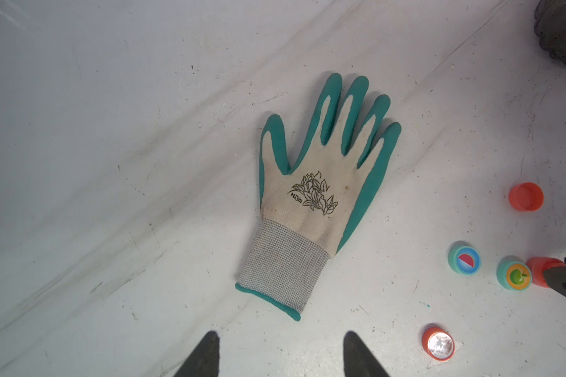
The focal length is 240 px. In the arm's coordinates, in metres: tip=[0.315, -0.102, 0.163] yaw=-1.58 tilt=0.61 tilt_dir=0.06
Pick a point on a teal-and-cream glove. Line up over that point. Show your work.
Teal-and-cream glove: pixel (318, 191)
Spot straight below the gripper: (291, 287)
Gap right in the image ≈ 0.026 m
Gap up in the image ≈ 0.086 m
Image right, in the arm's axes = (cos(yaw), sin(yaw)) = (cos(-1.58), sin(-1.58)) = (-0.009, -1.000)
Image up, in the arm's axes = (-sin(yaw), cos(yaw)) = (1.000, -0.009)
Move = gap right * image right + gap up * image up = 0.026 * (-0.009, -1.000) + 0.086 * (1.000, -0.009) = (0.086, -0.027) m
New position = tip + move = (0.315, -0.102) + (0.086, -0.027) = (0.401, -0.129) m
Length of the move = sqrt(0.086^2 + (-0.027)^2) = 0.090 m
Already lined up (within 0.02 m)? 0.090 >= 0.02, so no
